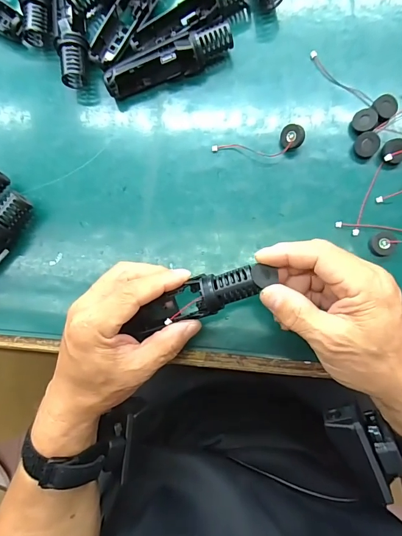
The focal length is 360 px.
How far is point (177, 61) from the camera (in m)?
0.321
